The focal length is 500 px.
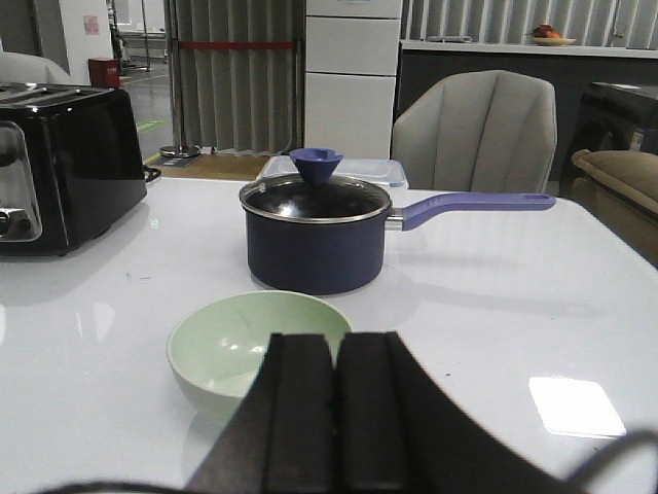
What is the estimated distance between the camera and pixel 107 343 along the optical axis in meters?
0.457

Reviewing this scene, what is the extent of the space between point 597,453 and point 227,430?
0.358 m

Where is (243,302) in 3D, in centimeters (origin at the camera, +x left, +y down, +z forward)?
(7.1, 5.8, 43.9)

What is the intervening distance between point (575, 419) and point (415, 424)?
14.27 inches

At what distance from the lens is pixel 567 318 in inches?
20.43

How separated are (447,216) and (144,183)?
1.550ft

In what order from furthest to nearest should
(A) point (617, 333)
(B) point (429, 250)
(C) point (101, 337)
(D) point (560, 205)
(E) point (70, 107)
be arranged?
(D) point (560, 205) → (B) point (429, 250) → (E) point (70, 107) → (A) point (617, 333) → (C) point (101, 337)

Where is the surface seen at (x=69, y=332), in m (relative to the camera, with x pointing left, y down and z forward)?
(0.235, 0.090, 0.469)

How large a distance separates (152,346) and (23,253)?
25.0 cm

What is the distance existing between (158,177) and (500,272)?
0.623 metres

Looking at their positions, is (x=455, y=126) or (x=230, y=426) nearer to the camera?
(x=230, y=426)

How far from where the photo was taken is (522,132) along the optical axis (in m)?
1.452

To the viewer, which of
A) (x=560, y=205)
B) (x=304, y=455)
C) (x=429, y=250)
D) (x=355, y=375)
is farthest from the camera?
(x=560, y=205)

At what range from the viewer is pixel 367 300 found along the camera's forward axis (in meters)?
0.541

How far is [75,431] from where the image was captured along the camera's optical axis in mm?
358

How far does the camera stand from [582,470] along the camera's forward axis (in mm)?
339

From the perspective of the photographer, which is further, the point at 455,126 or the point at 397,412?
the point at 455,126

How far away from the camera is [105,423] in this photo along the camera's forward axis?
367 millimetres

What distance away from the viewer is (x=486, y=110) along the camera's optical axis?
5.117 ft

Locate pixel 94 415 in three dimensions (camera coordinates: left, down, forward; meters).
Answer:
(0.169, 0.132, 0.374)

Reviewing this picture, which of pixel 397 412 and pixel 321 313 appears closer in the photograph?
pixel 397 412

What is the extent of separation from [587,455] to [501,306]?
0.662 ft

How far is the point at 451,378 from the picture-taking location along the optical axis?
0.424 m
